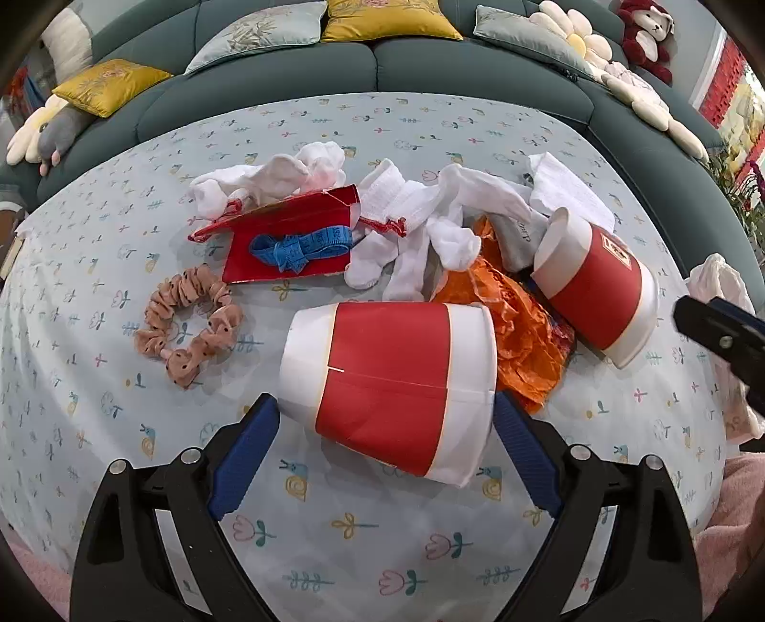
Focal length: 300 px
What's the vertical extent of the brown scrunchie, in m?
0.017
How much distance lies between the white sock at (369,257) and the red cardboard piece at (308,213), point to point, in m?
0.045
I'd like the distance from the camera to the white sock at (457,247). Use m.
0.143
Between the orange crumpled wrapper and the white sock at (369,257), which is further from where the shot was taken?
white sock
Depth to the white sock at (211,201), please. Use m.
0.152
